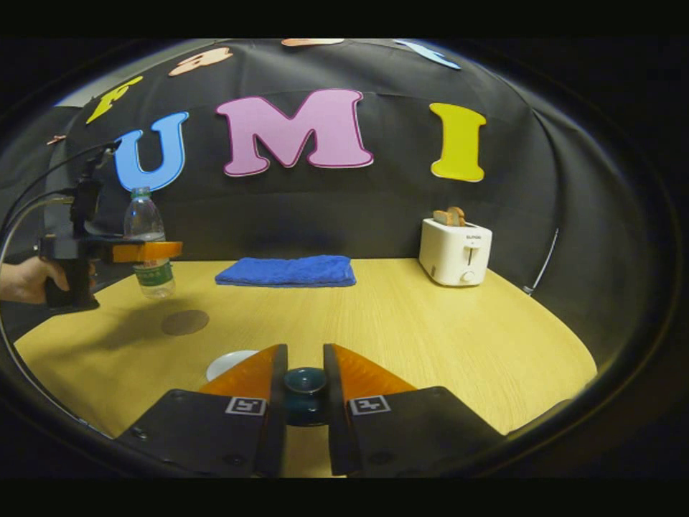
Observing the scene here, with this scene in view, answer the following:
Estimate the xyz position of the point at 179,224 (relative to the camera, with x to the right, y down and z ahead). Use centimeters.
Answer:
(-52.2, -13.2, 59.3)

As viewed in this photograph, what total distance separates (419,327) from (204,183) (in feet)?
2.213

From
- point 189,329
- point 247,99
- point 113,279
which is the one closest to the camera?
point 189,329

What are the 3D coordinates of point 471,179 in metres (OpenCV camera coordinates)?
(0.390, -0.261, 0.575)

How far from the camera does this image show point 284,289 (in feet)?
1.739

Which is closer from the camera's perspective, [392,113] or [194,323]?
[194,323]

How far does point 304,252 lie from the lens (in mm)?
680

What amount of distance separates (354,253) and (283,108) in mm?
519

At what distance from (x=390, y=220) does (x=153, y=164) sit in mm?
763

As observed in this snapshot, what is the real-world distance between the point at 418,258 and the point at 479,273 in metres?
0.248

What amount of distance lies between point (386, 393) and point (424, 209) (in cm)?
62.8

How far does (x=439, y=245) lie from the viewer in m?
0.512

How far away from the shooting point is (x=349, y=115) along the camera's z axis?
49.0cm

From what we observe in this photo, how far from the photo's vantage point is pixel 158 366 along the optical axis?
0.750 feet

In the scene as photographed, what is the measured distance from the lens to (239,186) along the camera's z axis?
1.832 feet

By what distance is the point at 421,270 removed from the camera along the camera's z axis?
631mm

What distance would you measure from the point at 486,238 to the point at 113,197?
1.155 m

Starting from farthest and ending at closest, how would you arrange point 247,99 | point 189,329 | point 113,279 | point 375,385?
1. point 113,279
2. point 247,99
3. point 189,329
4. point 375,385

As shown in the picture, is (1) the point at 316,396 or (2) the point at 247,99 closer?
(1) the point at 316,396

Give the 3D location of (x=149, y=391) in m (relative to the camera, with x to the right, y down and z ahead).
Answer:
(-0.255, 0.211, 0.175)

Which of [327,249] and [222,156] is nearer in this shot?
[222,156]

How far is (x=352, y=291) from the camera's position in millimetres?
520

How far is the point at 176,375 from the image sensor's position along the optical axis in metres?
0.223
